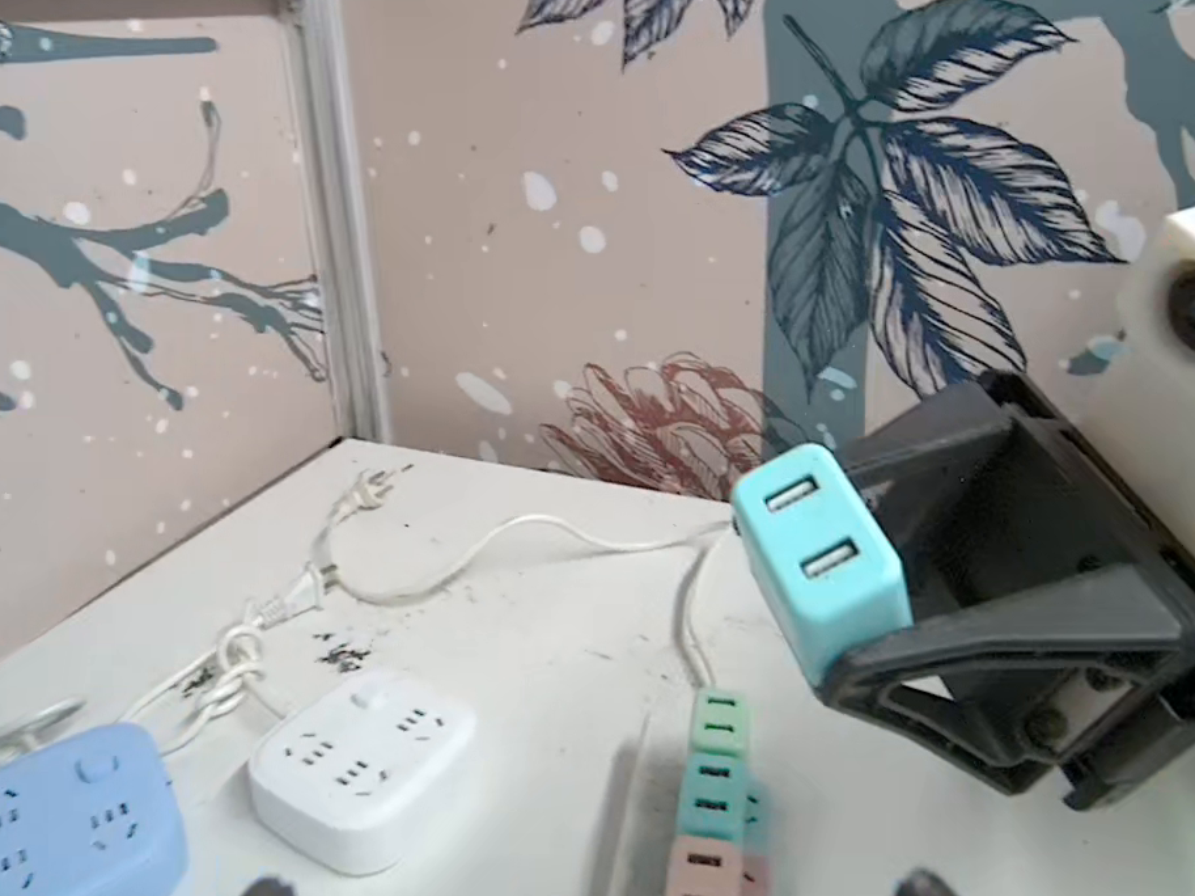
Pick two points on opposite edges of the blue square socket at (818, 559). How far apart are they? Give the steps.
True size ≈ 2.8 cm
Edges: (761, 590), (878, 529)
Apparent size = √((878 - 761)² + (590 - 529)²) = 132 px
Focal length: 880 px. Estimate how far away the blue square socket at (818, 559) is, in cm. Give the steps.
Distance = focal length · true size / apparent size = 880 · 2.8 / 132 = 18.7 cm
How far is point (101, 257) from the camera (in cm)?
66.6
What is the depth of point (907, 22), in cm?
61.0
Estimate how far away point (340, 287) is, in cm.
88.2
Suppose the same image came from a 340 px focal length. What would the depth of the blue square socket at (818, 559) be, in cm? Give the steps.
Distance = focal length · true size / apparent size = 340 · 2.8 / 132 = 7.2 cm
